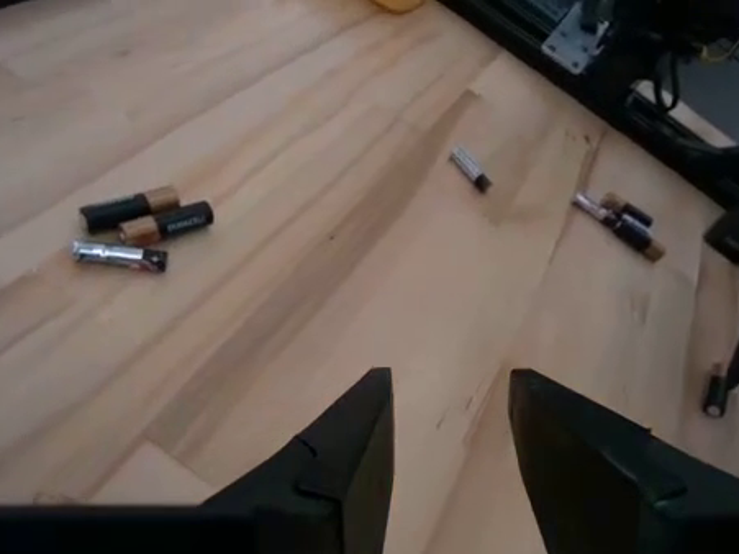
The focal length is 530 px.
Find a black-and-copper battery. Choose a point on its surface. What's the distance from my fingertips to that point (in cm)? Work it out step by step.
Where the fingertips would meet: pixel (452, 392), depth ~ 11.0 cm
Black-and-copper battery: pixel (107, 213), depth ~ 26.8 cm
Forward = object depth - fingertip depth = 26.8 - 11.0 = 15.8 cm
Right of the fingertips ~ -16.1 cm
Down from the fingertips ~ -6.3 cm
Total distance = sqrt(forward**2 + right**2 + down**2) = sqrt(15.8**2 + (-16.1)**2 + (-6.3)**2) = 23.4 cm
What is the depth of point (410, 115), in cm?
43.9
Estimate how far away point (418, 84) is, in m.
0.47
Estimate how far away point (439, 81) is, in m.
0.49
